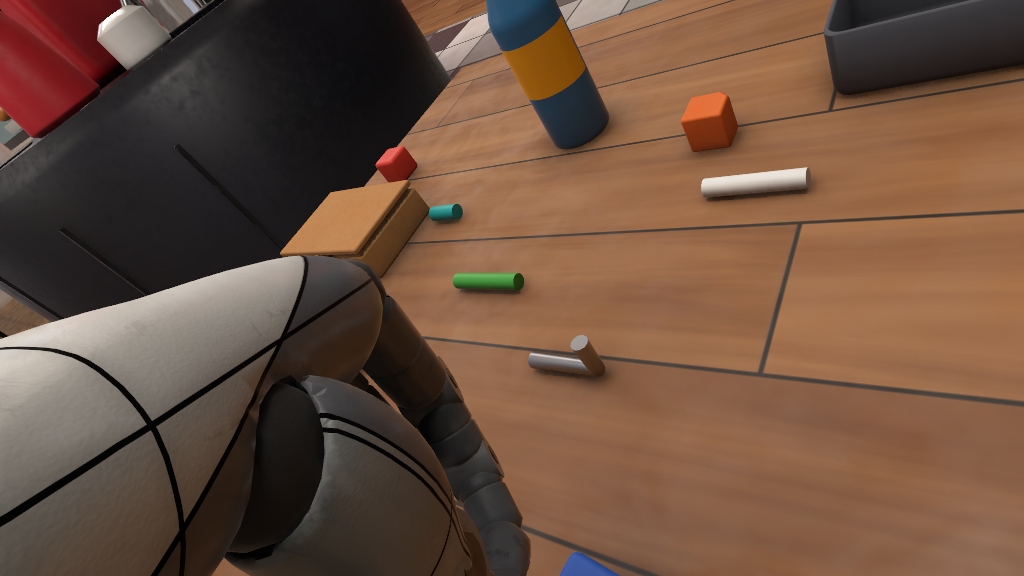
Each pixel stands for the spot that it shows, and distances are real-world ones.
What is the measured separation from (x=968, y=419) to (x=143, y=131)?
2.374 meters

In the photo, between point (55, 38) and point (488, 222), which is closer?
point (488, 222)

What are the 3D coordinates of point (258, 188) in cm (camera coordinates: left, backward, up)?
(98.7, -223.8, 38.7)

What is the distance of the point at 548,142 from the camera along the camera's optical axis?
0.527 meters

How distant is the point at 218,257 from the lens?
90.12 inches

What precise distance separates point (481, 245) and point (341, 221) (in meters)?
0.161

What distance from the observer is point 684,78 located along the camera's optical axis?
0.481 meters

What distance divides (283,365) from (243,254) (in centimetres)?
246.9

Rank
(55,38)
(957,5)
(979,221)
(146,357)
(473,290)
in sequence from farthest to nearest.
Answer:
(55,38), (473,290), (957,5), (979,221), (146,357)

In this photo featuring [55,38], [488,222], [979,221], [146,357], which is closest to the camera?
[146,357]

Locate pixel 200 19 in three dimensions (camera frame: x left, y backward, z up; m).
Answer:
(1.109, -2.046, 0.956)

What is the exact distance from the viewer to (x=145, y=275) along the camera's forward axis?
7.430 ft

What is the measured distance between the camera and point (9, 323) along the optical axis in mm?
5202

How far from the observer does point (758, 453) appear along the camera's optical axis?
243 mm

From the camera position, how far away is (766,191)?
34.0 centimetres

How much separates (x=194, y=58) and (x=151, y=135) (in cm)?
30.8

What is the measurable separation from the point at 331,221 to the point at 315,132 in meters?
1.938

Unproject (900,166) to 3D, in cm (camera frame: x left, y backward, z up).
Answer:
(-20.7, -30.7, 6.5)

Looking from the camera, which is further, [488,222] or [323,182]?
[323,182]

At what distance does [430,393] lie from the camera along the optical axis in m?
0.166

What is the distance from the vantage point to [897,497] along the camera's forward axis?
0.208 m

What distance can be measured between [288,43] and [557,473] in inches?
91.99

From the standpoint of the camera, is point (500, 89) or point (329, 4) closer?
point (500, 89)
